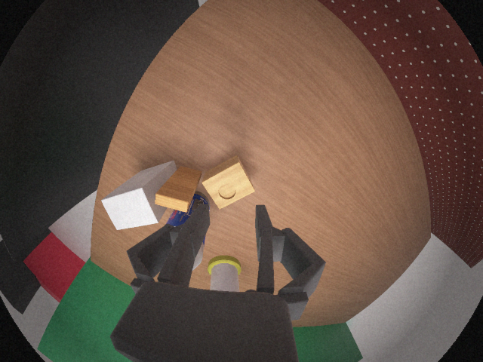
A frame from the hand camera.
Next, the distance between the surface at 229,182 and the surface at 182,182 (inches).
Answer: 3.0
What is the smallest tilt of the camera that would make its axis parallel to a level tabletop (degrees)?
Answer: 69
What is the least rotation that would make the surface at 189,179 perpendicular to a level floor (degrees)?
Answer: 0
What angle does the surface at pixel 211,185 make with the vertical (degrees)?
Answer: 90
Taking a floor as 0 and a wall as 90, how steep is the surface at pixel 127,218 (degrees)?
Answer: 0
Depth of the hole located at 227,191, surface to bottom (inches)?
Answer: 0.3
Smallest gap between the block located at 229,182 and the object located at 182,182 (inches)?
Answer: 0.3
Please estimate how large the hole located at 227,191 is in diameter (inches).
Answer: 1.1
